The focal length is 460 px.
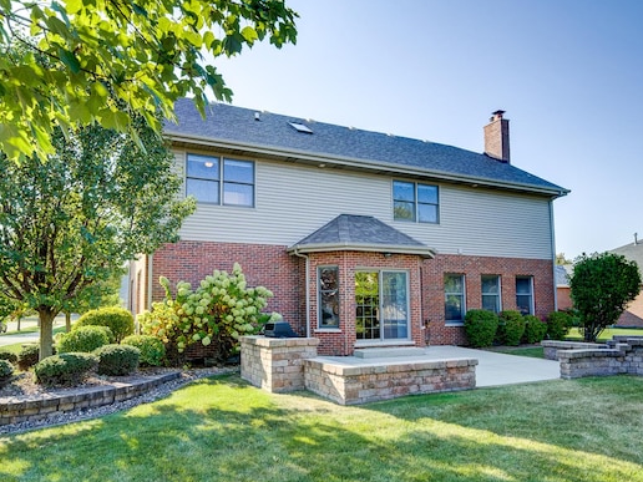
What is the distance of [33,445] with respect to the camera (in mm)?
5374

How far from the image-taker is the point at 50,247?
8.35m

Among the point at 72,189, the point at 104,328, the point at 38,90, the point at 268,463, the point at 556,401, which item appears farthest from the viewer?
the point at 104,328

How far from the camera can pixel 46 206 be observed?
8.10m

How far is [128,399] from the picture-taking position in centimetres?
748

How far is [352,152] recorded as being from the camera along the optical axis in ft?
47.2

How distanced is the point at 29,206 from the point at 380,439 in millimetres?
6789

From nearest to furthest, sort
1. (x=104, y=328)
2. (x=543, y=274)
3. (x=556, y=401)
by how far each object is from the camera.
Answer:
(x=556, y=401) → (x=104, y=328) → (x=543, y=274)

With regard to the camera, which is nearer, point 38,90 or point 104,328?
point 38,90

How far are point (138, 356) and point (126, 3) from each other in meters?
7.08

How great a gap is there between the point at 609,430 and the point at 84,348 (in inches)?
358

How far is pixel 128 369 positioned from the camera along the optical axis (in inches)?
331

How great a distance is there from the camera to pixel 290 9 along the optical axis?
348cm

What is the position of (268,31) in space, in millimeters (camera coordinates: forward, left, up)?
(3508, 404, 1607)

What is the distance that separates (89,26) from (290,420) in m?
4.86

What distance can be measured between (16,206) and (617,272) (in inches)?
538

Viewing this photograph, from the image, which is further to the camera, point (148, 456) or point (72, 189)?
point (72, 189)

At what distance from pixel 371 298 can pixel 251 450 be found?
291 inches

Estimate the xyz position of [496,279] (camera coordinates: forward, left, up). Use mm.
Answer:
(15957, -6168, -1356)

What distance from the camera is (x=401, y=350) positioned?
37.8ft

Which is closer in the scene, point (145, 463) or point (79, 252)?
point (145, 463)

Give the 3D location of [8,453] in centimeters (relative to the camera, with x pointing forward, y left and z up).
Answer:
(510, 336, -229)

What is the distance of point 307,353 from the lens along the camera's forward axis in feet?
26.1
